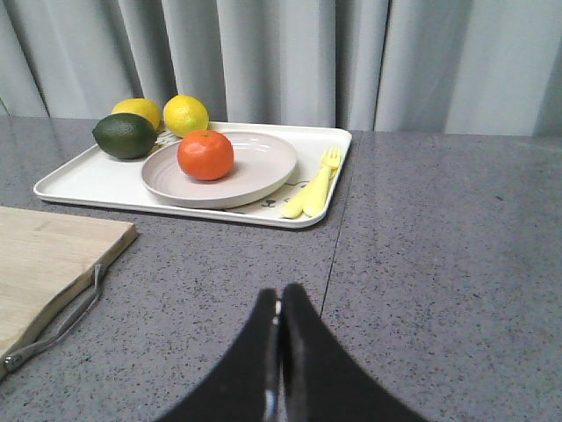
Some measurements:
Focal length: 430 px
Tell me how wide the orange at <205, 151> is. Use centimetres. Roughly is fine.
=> 7 cm
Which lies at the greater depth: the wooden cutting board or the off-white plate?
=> The off-white plate
